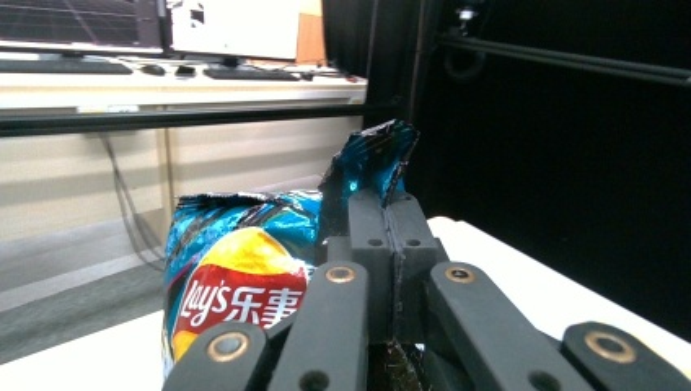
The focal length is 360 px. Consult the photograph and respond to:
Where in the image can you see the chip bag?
(237,282)

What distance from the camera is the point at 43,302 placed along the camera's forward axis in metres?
1.268

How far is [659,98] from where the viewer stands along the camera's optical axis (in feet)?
3.441

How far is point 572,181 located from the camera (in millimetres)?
1269

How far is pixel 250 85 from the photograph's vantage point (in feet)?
4.865

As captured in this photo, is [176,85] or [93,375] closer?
[93,375]

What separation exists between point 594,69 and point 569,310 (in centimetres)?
93.1

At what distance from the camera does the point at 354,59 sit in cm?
210.4

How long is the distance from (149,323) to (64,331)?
107.9cm

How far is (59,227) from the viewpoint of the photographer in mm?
1225

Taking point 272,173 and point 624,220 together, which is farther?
point 272,173

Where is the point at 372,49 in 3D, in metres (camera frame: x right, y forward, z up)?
(0.102, 1.360, 0.563)

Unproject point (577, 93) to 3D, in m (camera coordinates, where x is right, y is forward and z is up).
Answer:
(0.799, 1.210, 0.353)

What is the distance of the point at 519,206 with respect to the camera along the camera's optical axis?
4.723 ft

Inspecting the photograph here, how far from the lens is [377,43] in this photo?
1.362m

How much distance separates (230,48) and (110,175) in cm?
81.1

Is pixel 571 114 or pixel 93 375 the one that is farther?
pixel 571 114

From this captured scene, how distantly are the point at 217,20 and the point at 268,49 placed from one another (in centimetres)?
29.1
